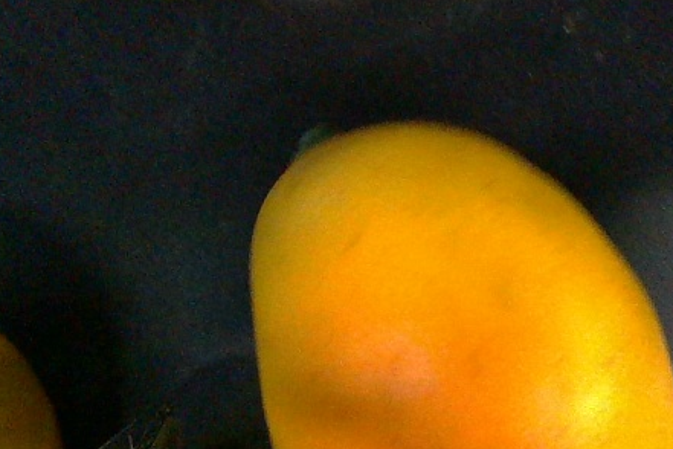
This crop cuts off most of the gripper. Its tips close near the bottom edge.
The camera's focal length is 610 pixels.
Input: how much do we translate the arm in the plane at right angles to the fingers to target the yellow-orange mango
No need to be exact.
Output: Right: 0 centimetres; up: 2 centimetres.
